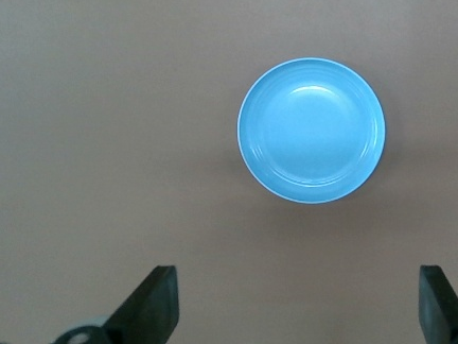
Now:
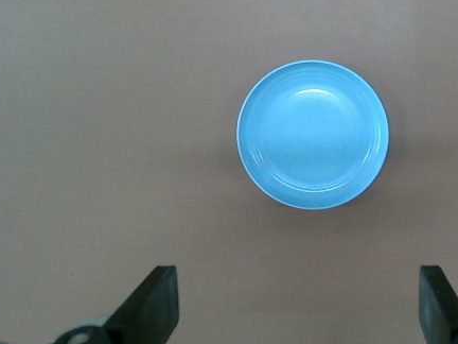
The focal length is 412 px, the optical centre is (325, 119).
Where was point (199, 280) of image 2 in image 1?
[202, 274]
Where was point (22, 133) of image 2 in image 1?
[29, 131]
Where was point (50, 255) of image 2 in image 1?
[56, 250]
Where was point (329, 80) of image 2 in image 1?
[327, 77]
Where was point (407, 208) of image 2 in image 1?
[404, 202]
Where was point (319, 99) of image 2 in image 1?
[317, 96]
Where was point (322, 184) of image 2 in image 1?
[321, 178]
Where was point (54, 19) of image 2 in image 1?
[59, 20]
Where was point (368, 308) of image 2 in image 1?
[366, 300]
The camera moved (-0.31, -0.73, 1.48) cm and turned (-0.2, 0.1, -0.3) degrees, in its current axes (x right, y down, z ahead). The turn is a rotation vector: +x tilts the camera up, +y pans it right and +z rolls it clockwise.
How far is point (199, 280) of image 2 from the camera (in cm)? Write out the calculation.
In image 1: (202, 274)
Lens distortion: small
Corrected for the turn = (202, 274) rotated by (0.2, -0.1, 0.3) degrees = (201, 272)
Disparity in y = 272 - 280 = -8 px, too small to triangulate
Depth by eye: about 59.1 cm
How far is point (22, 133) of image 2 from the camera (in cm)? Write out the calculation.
In image 1: (29, 131)
Lens distortion: small
Corrected for the turn = (29, 131) rotated by (0.2, -0.1, 0.3) degrees = (28, 128)
Disparity in x = 28 - 22 = 6 px, too small to triangulate
Depth by eye: about 56.6 cm
